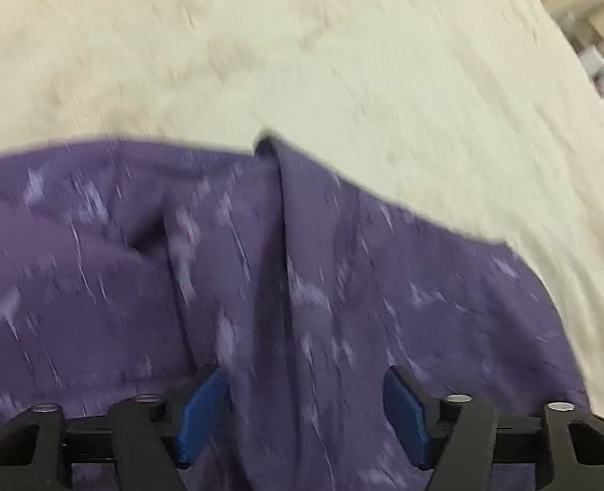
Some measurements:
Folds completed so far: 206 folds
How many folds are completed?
206 folds have been completed so far.
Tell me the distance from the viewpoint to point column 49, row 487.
6.0cm
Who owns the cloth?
I can't tell who owns it from the photo.
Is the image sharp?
No, it's somewhat blurry.
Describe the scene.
A crumpled purple cloth with a lighter mottled pattern lies on a cream fabric surface. Two black gripper fingers with blue pads reach in from the bottom edge. A few indistinct items show in the top right corner.
